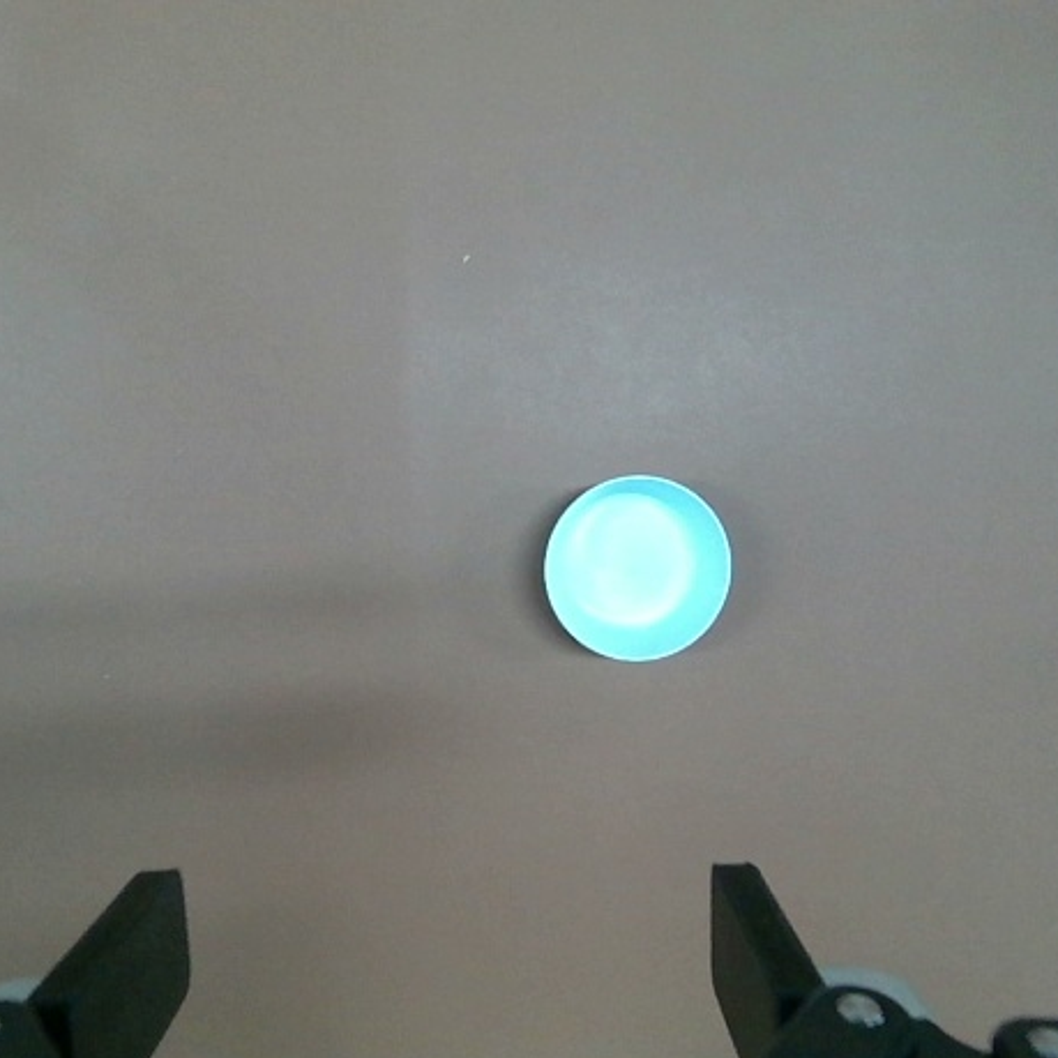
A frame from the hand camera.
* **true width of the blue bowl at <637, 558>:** 121 mm
